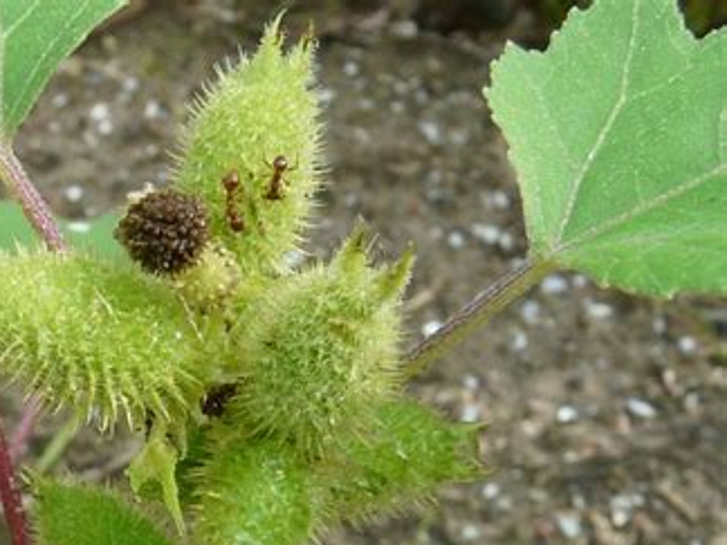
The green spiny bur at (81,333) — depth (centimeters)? 16.9 cm or so.
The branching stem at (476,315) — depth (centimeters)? 17.8 cm or so.
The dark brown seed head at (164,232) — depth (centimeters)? 17.1 cm or so.
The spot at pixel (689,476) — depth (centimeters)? 32.0 cm or so.
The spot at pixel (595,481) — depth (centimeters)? 31.9 cm or so.
